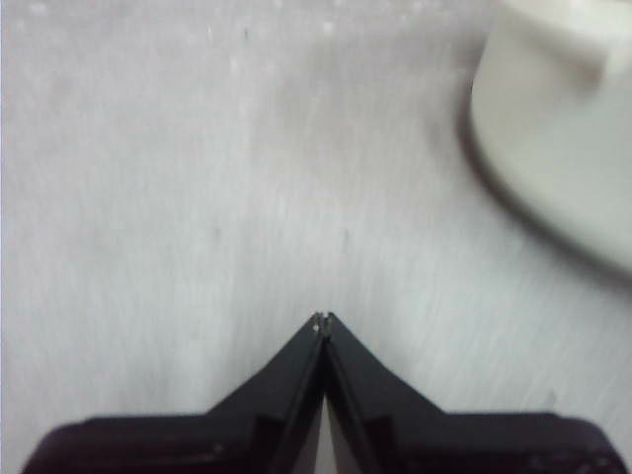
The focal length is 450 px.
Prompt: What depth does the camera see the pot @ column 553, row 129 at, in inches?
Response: 8.1 inches.

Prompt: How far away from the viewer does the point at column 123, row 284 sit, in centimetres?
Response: 23.1 centimetres.

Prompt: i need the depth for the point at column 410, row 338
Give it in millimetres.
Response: 214 millimetres.

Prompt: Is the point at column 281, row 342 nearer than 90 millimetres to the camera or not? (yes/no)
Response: No.

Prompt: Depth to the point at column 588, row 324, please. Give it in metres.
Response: 0.221 metres.

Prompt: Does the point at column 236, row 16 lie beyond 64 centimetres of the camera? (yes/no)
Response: No.

